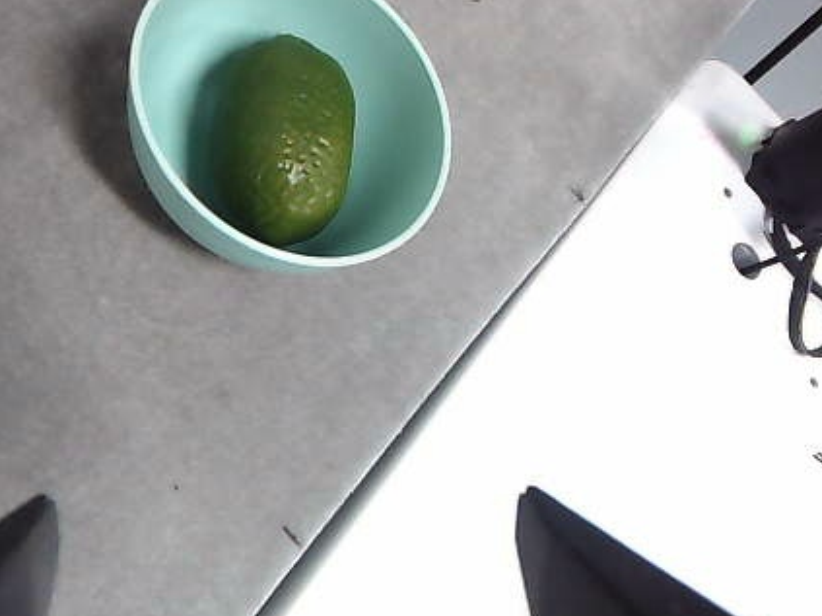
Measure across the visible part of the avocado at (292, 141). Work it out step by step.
True span: about 4.7 cm
Edges: (219, 132), (350, 149)
Apparent span = sqrt((350 - 219)^2 + (149 - 132)^2) = 132 px
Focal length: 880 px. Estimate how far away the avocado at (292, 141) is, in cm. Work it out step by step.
Depth = focal length * true span / apparent span = 880 * 4.7 / 132 = 31.3 cm
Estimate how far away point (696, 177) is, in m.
0.460
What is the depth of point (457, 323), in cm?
37.3
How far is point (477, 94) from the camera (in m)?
0.416
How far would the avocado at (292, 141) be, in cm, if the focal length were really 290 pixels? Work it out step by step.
Depth = focal length * true span / apparent span = 290 * 4.7 / 132 = 10.3 cm
